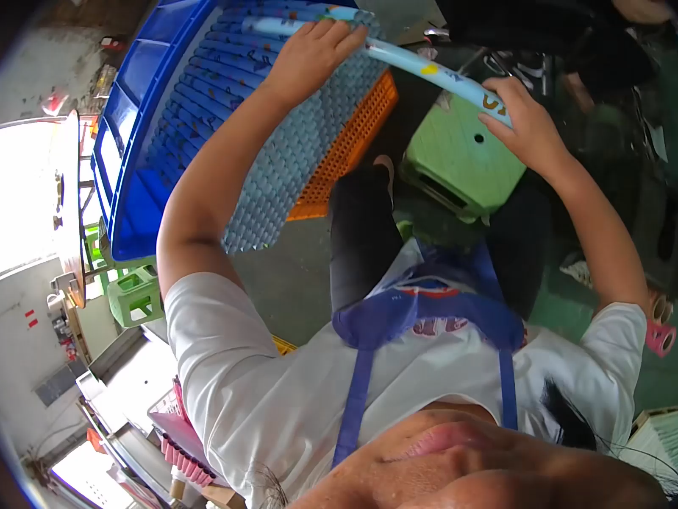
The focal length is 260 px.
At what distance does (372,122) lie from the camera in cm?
95.8

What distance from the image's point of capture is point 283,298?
1.409 metres

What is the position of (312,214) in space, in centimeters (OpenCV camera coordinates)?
(-10.9, -16.5, 106.7)

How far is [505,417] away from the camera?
0.153 metres

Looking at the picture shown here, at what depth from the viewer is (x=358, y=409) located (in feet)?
0.601

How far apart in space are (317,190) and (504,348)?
2.734 feet

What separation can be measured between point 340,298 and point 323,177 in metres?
0.495

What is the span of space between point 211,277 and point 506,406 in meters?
0.303

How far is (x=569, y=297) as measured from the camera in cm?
85.5

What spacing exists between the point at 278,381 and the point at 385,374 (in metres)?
0.095

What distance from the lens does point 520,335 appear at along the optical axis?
227 millimetres

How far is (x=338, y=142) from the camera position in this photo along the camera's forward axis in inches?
32.02

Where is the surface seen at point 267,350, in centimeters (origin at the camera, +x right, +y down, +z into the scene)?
(-7.2, 9.4, 23.9)

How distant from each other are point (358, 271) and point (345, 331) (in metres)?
0.275

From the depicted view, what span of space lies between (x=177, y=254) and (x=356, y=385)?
9.19 inches

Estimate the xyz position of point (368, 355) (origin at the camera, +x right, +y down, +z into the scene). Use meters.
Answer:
(0.027, 0.096, 0.234)

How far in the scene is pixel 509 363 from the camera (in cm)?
19.9

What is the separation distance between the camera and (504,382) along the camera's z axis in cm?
18.2
